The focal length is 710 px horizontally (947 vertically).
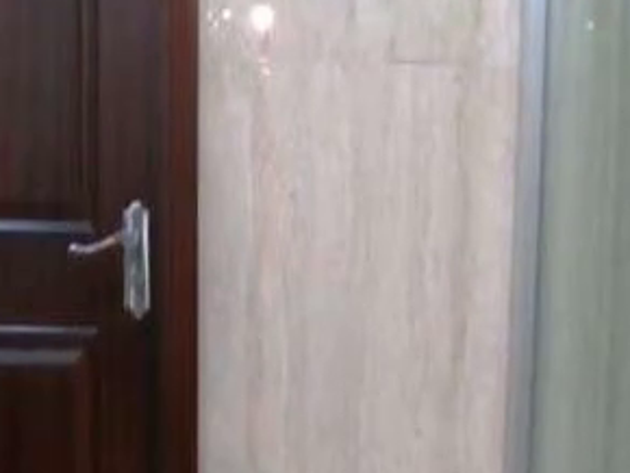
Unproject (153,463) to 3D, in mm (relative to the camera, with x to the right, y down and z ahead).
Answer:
(-288, 302, 1216)

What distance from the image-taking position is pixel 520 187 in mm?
1161

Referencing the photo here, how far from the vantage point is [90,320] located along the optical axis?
1213 mm

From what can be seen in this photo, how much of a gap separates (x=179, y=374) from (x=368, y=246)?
0.34 meters

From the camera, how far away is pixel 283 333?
114.0cm

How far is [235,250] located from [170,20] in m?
0.29

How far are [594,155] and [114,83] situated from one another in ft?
2.62

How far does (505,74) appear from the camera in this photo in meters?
1.18

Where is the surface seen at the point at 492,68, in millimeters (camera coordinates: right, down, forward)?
(284, -201, 1173)

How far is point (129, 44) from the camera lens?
1.22 meters

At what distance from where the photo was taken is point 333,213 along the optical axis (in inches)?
45.27

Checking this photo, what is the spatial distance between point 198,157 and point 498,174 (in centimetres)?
48.6

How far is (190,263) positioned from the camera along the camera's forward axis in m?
1.11

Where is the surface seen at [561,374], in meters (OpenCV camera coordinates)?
(0.402, 0.170, 1.155)

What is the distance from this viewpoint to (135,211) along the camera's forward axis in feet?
3.98

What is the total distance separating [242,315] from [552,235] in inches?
19.99

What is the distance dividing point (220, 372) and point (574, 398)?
581 mm

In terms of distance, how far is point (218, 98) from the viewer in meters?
1.14
